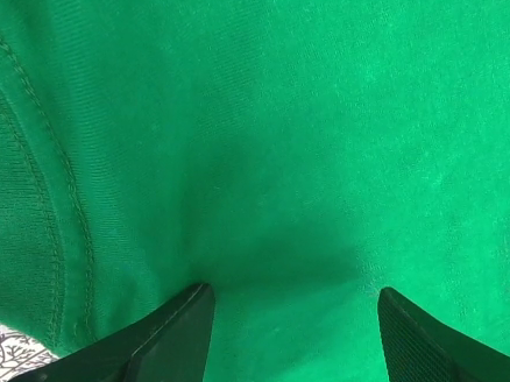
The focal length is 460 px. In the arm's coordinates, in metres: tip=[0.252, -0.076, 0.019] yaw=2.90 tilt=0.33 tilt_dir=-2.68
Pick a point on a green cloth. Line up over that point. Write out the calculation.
Green cloth: at (303, 134)
Going straight down, the gripper lands at: (287, 283)
Gap right in the picture ~ 0.004 m
Gap up in the picture ~ 0.054 m
Picture right, in the arm's axes = (cos(yaw), sin(yaw)) = (cos(2.90), sin(2.90)) = (-0.971, 0.239)
Picture up, in the arm's axes = (-sin(yaw), cos(yaw)) = (-0.239, -0.971)
Move = gap right * picture right + gap up * picture up = 0.004 * (-0.971, 0.239) + 0.054 * (-0.239, -0.971) = (-0.017, -0.051) m
Goal = tip + move = (0.252, -0.076) + (-0.017, -0.051) = (0.235, -0.127) m
Length of the move = sqrt((-0.017)**2 + (-0.051)**2) = 0.054 m
Lined up already (within 0.02 m)? 0.054 >= 0.02, so no
